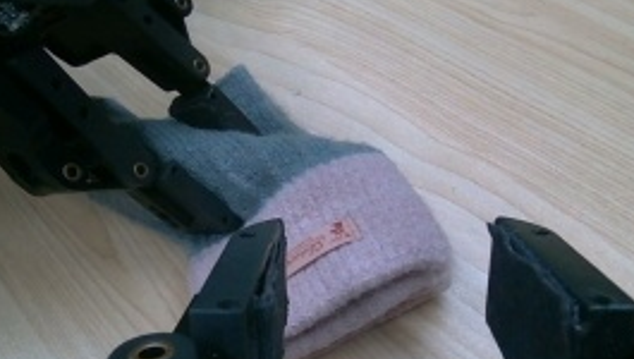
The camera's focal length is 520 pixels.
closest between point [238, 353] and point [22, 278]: Point [238, 353].
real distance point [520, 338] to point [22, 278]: 201 millimetres.
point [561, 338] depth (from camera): 70 millimetres.
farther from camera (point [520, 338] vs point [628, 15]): Point [628, 15].
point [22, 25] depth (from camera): 140 millimetres.
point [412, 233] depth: 170 millimetres.
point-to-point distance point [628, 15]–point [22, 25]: 272 millimetres.
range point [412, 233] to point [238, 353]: 110 millimetres.
